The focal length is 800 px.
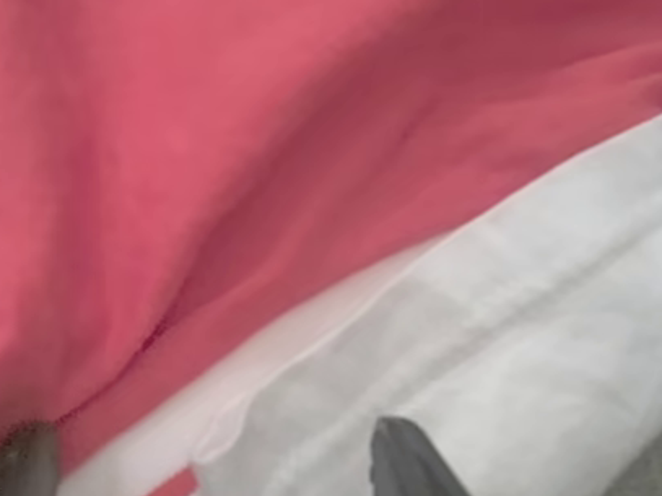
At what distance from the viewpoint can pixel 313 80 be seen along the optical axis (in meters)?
0.135

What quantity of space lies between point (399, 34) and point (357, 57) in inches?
0.44

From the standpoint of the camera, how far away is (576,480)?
12.5 centimetres

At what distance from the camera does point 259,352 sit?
121 mm

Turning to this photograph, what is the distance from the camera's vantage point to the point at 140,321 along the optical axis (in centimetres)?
11.3

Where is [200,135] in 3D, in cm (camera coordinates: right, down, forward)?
(-2.1, -1.8, 12.8)

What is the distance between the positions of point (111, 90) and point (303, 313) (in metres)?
0.050

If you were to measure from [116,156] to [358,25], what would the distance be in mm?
47

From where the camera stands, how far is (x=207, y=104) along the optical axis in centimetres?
13.2

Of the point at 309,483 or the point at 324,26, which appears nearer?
the point at 309,483

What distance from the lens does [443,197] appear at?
14.7cm

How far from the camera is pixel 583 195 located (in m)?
0.144

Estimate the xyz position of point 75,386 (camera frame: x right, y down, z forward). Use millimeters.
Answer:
(-36, 19, 107)

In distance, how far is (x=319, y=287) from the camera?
132mm

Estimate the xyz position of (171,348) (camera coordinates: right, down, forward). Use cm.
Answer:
(-2.4, 1.5, 11.6)

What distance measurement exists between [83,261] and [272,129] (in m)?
0.036

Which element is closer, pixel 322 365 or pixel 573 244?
pixel 322 365

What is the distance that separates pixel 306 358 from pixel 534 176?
0.202 feet

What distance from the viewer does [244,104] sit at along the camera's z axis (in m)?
0.130

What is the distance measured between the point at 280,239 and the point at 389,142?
3.0 cm
